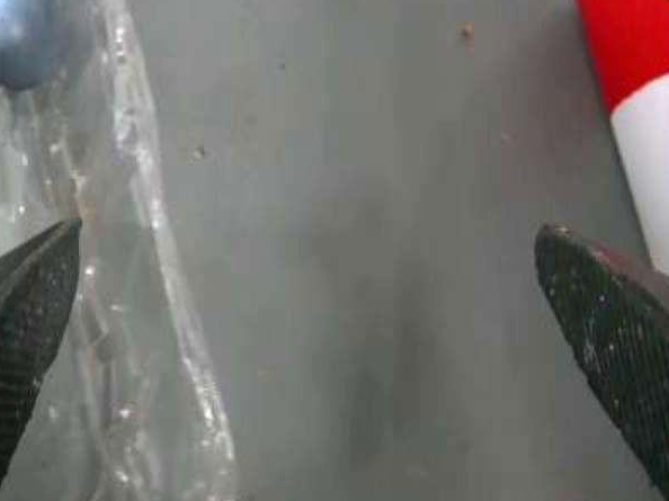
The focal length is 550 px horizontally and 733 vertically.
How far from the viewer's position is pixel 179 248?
0.144 m

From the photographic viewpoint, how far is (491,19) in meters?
0.245

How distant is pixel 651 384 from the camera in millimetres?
96

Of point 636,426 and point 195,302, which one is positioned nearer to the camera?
point 636,426

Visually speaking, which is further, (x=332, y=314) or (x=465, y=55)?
(x=465, y=55)

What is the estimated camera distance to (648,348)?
0.314ft

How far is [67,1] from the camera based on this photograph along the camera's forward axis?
0.168 meters

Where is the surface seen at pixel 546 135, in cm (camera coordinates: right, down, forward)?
(8.1, -3.3, 22.2)

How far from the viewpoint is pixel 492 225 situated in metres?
0.187

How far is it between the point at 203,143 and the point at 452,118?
93 millimetres

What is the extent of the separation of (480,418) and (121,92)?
12.4cm

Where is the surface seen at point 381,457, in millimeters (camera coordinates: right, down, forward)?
(11, 38, 139)

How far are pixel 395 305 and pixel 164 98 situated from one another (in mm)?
84

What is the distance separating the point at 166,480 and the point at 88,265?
0.046 m

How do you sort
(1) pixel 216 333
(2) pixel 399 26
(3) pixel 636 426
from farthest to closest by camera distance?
(2) pixel 399 26
(1) pixel 216 333
(3) pixel 636 426

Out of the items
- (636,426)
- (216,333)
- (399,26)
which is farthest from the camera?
(399,26)

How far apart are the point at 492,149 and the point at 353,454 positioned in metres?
0.108

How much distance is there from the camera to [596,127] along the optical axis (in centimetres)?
23.6

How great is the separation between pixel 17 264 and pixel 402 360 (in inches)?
3.89

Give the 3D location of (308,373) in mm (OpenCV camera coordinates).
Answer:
(-7, 23, 142)

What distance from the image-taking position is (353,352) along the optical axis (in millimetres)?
149

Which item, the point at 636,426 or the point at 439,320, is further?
the point at 439,320

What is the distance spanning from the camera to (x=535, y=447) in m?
0.156
